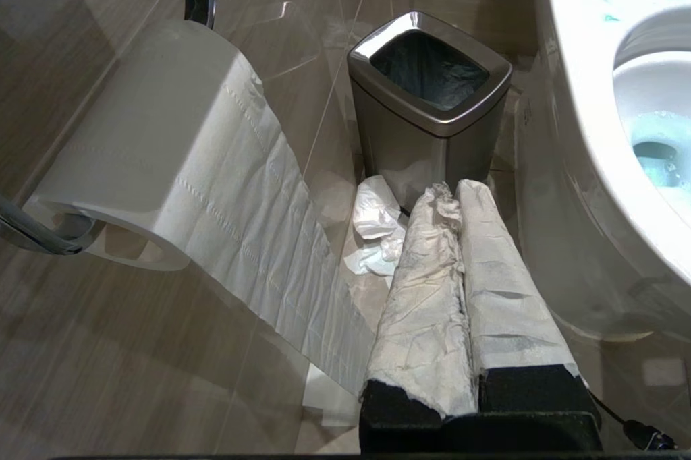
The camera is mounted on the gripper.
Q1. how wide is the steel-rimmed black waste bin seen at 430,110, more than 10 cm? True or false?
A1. True

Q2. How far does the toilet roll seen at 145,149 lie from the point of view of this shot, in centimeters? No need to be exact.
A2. About 18 cm

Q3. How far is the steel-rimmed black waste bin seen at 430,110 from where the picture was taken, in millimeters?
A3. About 615 mm

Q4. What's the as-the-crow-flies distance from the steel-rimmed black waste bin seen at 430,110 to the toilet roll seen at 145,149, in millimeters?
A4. About 477 mm

